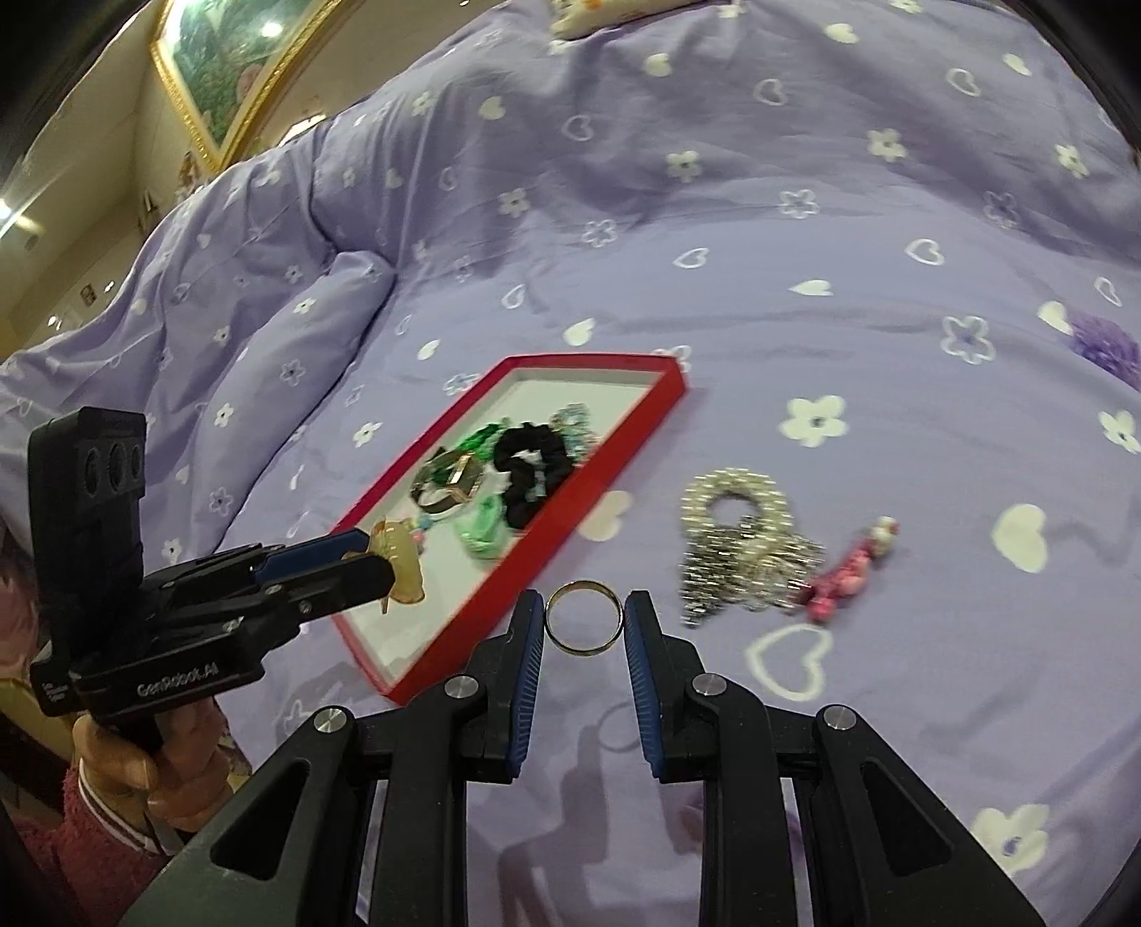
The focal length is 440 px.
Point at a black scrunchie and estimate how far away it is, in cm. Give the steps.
Position in the image: (520, 439)
Edges: (501, 495), (555, 431)
Size in pixels = √((555 - 501)² + (495 - 431)²) = 84 px
True size ≈ 5.8 cm
Distance from the camera = focal length × true size / size in pixels = 440 × 5.8 / 84 = 30.4 cm
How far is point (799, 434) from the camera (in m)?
0.237
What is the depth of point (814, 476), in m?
0.215
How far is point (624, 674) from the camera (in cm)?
18.7
